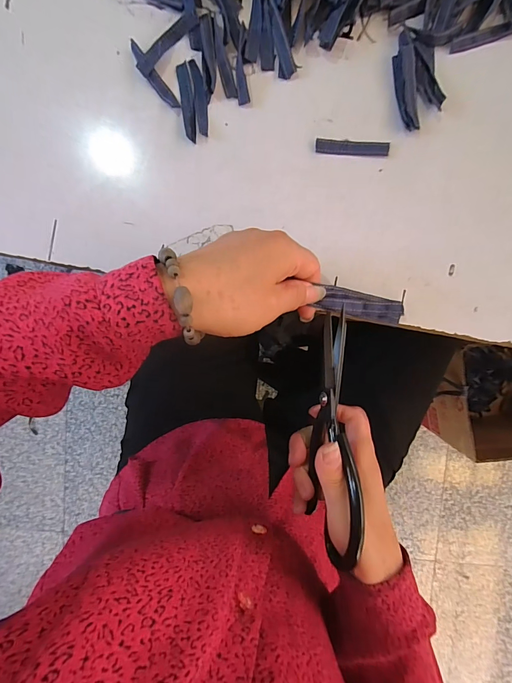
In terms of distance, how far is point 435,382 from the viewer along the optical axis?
545mm

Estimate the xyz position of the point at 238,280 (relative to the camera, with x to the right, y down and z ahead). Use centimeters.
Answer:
(-1.0, -3.5, 20.1)

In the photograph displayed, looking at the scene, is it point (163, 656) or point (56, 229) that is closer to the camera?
point (163, 656)

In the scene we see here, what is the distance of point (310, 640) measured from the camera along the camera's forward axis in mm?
229

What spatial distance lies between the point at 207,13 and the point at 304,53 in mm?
80

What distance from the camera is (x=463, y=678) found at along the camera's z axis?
3.657 ft

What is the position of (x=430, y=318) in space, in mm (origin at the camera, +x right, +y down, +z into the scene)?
(144, -19, 287)

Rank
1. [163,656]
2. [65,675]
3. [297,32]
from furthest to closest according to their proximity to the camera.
[297,32] > [163,656] > [65,675]

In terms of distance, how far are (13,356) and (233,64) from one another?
265mm

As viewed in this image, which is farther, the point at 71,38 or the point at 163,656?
the point at 71,38

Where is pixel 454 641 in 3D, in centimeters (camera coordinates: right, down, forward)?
(63.2, 95.4, 110.7)

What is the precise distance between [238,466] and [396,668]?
9.13 inches

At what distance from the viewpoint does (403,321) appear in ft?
0.942

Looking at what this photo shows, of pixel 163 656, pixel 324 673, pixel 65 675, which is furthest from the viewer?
pixel 324 673

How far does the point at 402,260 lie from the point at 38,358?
0.269 m

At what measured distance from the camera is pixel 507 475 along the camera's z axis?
108.1cm

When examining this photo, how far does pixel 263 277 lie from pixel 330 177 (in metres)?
0.130

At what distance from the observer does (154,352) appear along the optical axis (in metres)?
0.518

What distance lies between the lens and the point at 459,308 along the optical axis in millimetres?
287

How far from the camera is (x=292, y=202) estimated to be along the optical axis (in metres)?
0.282

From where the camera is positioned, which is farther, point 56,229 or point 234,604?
point 56,229

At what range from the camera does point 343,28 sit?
0.270 metres

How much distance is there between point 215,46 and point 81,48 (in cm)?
10.7
